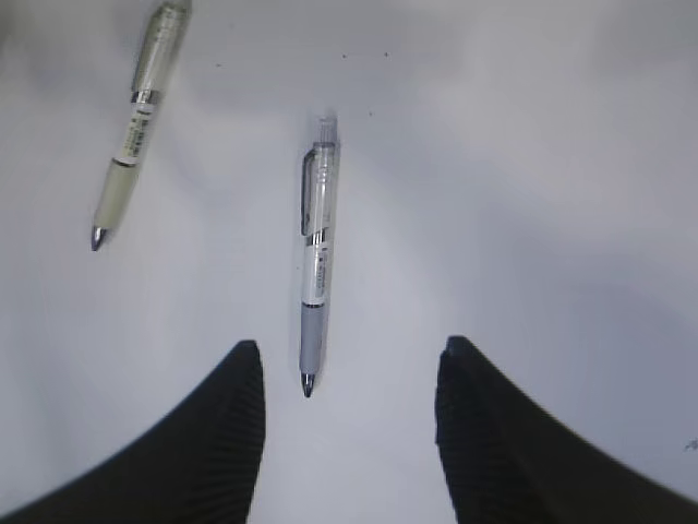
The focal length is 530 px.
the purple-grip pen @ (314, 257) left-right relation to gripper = left
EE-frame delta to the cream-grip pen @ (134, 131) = left 10.7 centimeters / up 0.9 centimeters / forward 18.4 centimeters
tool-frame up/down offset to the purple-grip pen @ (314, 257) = down 4.9 centimeters
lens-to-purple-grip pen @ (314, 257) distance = 27.7 centimeters
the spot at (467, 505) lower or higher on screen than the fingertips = lower
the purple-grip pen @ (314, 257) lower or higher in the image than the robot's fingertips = higher
